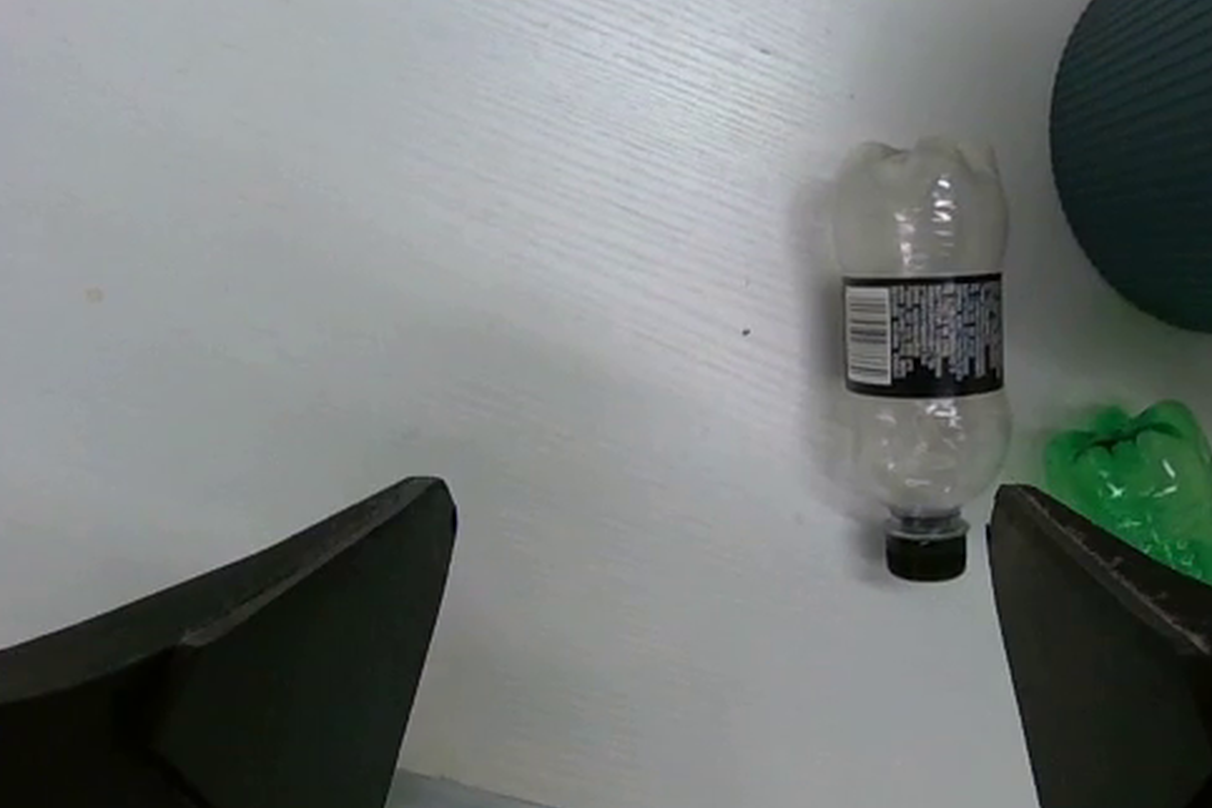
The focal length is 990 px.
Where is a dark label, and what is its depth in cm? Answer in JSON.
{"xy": [924, 340], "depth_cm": 32.6}
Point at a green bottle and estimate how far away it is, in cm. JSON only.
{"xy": [1140, 473], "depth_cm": 35.4}
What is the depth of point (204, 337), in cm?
33.0
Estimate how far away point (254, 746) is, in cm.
9.4
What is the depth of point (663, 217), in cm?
36.0
